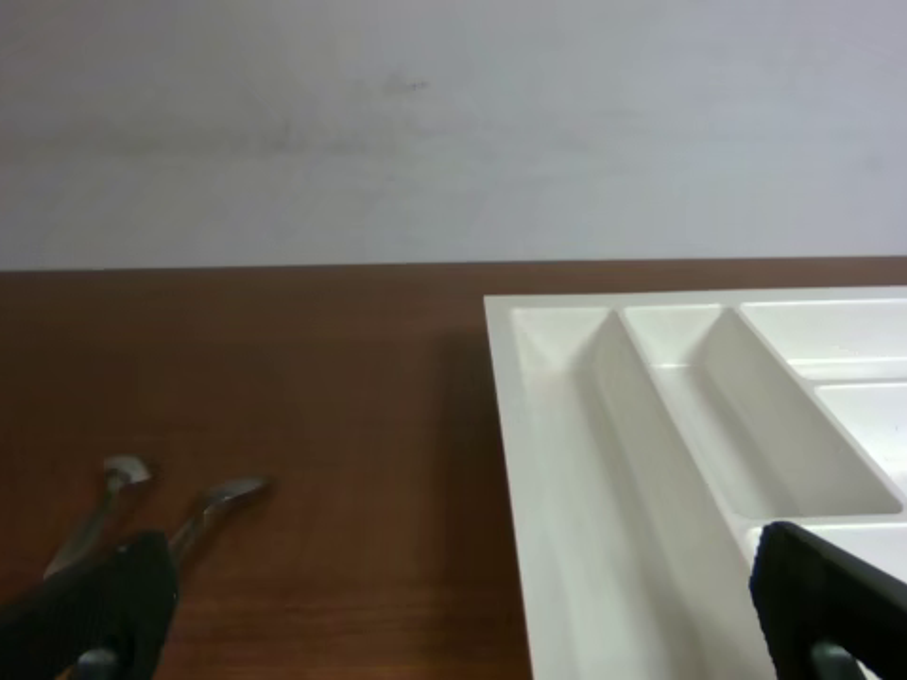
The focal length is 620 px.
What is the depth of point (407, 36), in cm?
52.7
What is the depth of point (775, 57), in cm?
54.1
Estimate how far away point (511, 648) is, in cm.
26.4
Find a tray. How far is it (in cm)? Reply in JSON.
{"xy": [745, 446], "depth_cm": 37.9}
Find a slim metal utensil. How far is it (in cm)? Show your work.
Location: (129, 471)
Endpoints: (45, 570), (137, 457)
Apparent size = √((137 − 45)² + (570 − 457)²) = 146 px
Actual size ≈ 7.5 cm
Depth = focal length × actual size ÷ apparent size = 620 × 7.5 ÷ 146 = 31.8 cm
